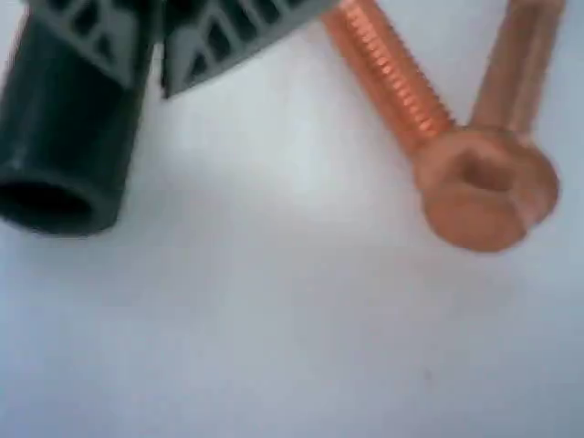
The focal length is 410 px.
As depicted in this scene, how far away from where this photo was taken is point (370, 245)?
16.0 cm

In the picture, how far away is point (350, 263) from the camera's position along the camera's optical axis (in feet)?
0.536

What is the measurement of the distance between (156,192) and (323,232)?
0.213 ft

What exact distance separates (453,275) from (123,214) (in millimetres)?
130

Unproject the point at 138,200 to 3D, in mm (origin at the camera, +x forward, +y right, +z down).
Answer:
(158, -56, -5)

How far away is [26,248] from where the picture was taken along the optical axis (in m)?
0.169

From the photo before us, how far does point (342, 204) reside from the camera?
15.4cm

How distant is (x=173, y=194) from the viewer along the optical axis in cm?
15.6

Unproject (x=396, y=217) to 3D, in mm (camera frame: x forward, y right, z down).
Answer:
(155, 41, 2)

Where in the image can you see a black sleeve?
(56, 138)

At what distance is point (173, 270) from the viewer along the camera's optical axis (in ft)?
0.556

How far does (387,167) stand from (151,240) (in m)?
0.095

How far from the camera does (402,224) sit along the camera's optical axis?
15.6cm

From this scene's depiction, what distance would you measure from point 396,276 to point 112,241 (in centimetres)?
11.4

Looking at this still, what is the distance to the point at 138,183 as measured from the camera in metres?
0.155
